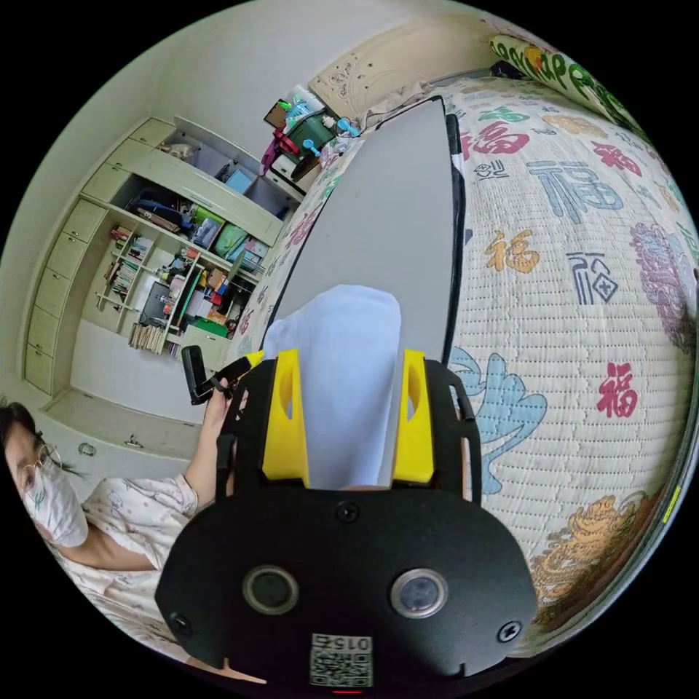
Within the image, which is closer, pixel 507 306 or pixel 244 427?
pixel 244 427

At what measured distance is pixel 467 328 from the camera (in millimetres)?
252

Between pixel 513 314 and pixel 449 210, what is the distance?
0.811 feet

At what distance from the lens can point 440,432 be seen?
0.07 m

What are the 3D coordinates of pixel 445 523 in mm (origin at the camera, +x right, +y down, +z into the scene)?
(27, 44, 40)

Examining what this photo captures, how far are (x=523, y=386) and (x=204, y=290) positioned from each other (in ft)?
12.08

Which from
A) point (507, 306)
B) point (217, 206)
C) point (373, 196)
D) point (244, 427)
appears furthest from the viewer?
point (217, 206)

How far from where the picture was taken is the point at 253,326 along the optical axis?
88.1 cm

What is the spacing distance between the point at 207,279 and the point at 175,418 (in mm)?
2463

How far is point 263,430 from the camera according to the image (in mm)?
72

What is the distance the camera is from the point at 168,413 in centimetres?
274.3

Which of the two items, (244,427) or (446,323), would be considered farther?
(446,323)

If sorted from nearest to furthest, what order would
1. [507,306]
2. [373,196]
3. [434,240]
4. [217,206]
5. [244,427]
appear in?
[244,427]
[507,306]
[434,240]
[373,196]
[217,206]

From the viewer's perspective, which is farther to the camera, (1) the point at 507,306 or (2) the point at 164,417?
(2) the point at 164,417

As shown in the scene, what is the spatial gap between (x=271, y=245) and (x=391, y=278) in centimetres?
336.8

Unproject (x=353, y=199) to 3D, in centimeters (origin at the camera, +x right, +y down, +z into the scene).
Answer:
(3.3, -55.5, 60.6)

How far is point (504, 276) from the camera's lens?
227 mm

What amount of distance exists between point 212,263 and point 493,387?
3.40 metres

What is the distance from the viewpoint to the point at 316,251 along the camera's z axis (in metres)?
0.64

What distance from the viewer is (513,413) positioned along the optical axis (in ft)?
0.61

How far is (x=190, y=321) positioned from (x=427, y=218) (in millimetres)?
3365

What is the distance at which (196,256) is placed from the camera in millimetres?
2278

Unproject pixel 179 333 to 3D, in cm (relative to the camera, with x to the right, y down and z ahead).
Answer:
(-238.9, -33.2, 240.7)
